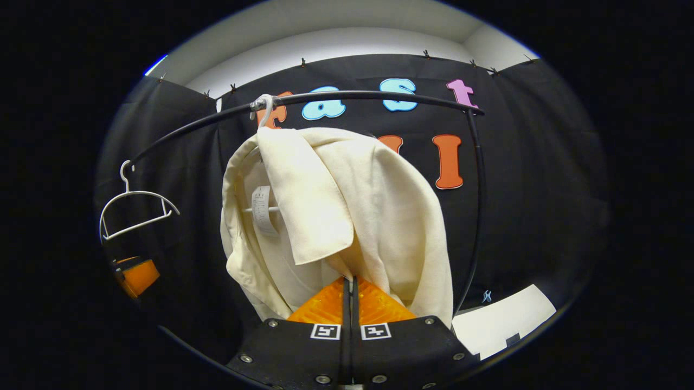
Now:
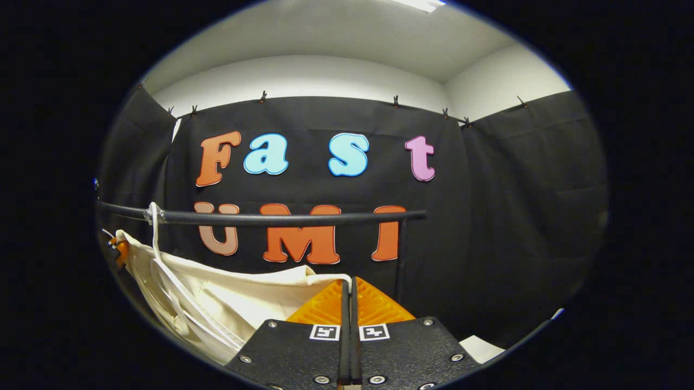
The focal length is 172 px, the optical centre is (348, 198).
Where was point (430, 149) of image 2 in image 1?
[470, 90]
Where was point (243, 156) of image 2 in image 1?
[299, 108]
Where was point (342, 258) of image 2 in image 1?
hidden
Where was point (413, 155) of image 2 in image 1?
[456, 94]
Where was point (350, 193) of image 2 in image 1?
[408, 124]
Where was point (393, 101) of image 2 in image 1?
[424, 54]
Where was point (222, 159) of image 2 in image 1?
[279, 115]
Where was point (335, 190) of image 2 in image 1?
[394, 123]
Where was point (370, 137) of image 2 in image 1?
[414, 80]
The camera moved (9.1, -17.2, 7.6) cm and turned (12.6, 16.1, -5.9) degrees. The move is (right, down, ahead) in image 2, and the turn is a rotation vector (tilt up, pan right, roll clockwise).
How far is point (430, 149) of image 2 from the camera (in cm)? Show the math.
Match in image 1: (470, 90)
Lens distortion: too large to triangulate
Depth by eye ≈ 86.6 cm
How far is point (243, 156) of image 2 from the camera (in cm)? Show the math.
Match in image 1: (299, 108)
Lens distortion: too large to triangulate
Depth by eye ≈ 73.7 cm
